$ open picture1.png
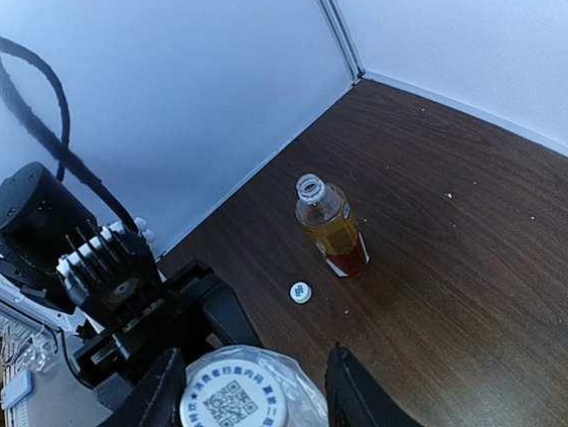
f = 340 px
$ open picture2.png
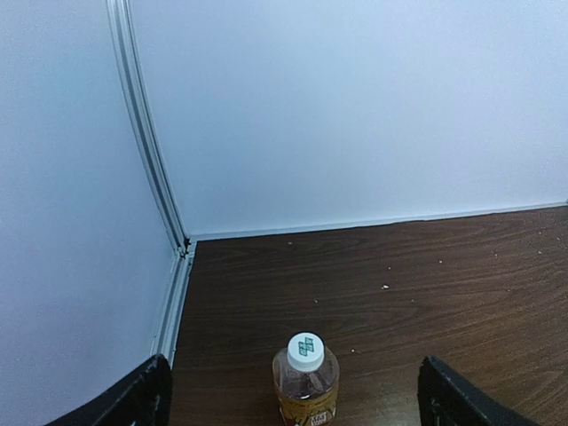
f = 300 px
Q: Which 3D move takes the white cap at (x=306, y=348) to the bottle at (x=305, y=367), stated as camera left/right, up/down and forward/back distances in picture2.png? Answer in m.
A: 0.002 metres left, 0.015 metres down and 0.006 metres back.
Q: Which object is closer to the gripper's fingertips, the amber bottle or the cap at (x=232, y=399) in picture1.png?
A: The cap.
